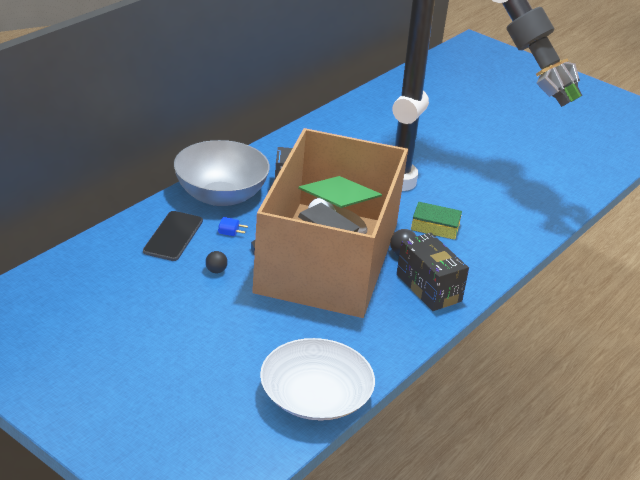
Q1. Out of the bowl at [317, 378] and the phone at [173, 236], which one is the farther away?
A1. the phone

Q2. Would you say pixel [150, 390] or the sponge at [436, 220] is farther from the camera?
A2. the sponge at [436, 220]

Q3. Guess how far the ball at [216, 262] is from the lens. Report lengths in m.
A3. 1.88 m

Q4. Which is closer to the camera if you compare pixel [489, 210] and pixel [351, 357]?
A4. pixel [351, 357]

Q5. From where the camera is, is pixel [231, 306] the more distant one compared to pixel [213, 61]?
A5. no

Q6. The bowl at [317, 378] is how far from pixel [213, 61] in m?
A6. 0.79 m

